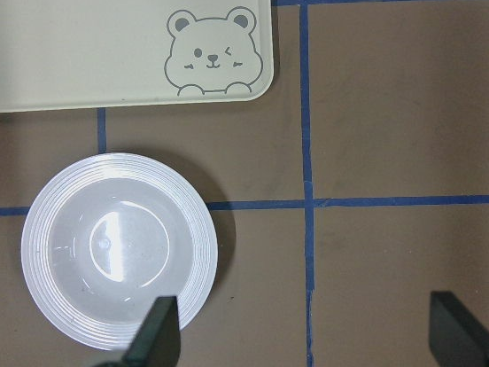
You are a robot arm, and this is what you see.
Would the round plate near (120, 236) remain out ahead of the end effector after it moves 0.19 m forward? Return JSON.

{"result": true}

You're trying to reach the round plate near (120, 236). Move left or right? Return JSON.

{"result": "left"}

